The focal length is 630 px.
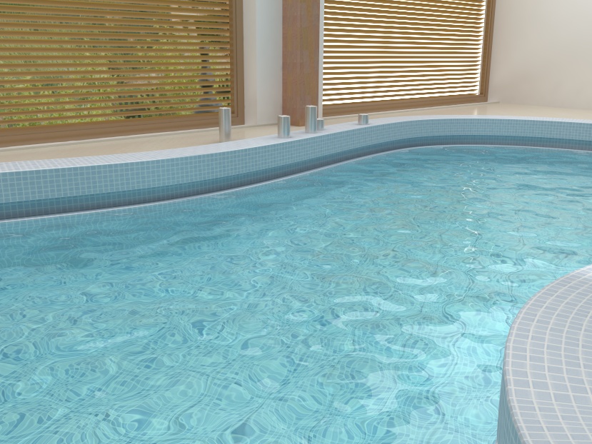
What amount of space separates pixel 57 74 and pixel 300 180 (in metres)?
2.55

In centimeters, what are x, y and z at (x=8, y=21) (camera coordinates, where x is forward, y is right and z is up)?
(1346, -600, 421)

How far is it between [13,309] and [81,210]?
69.1 inches

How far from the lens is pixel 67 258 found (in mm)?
3525

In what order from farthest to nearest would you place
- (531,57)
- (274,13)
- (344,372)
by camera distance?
(531,57) > (274,13) > (344,372)

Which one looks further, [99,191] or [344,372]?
[99,191]

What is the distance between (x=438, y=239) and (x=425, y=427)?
2057 millimetres

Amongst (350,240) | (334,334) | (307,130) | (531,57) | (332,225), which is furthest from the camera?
(531,57)

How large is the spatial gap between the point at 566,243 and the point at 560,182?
195cm

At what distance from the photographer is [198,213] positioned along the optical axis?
4.46 metres

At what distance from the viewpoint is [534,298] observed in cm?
211

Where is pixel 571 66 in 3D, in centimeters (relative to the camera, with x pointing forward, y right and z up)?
(967, 429, 243)

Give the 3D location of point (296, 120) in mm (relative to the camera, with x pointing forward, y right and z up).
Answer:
(7223, 1, 1162)

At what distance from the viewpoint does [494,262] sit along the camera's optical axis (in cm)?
350

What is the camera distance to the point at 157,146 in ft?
18.7

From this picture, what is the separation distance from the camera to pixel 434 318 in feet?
9.08

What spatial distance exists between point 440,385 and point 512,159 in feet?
16.5

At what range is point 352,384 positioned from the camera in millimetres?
2231

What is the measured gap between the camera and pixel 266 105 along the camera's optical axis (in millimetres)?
7183

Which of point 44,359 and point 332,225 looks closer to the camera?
point 44,359

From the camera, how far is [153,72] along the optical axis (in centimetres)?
670

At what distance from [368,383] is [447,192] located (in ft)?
10.5

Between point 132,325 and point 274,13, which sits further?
point 274,13
